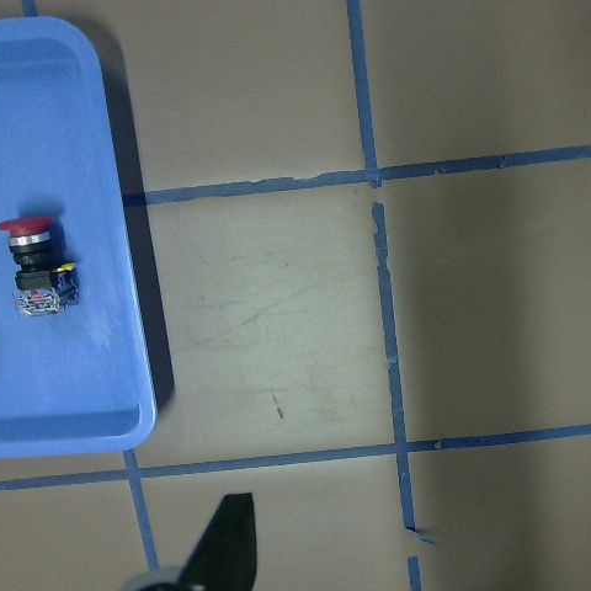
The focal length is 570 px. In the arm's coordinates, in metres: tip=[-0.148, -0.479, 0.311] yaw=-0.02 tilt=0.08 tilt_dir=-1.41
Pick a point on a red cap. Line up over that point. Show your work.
Red cap: at (25, 227)
Spot straight below the gripper: (391, 294)
Gap right in the image ≈ -0.273 m
Gap up in the image ≈ 0.063 m
Image right, in the arm's axes = (cos(yaw), sin(yaw)) = (cos(-0.02), sin(-0.02)) = (1.000, -0.020)
Image up, in the arm's axes = (-sin(yaw), cos(yaw)) = (0.020, 1.000)
Move = gap right × image right + gap up × image up = -0.273 × (1.000, -0.020) + 0.063 × (0.020, 1.000) = (-0.272, 0.068) m
New position = tip + move = (-0.148, -0.479) + (-0.272, 0.068) = (-0.420, -0.411) m
Distance to move = √((-0.272)² + 0.068²) = 0.280 m
Lined up before moving (within 0.02 m)? 0.280 ≥ 0.02, so no
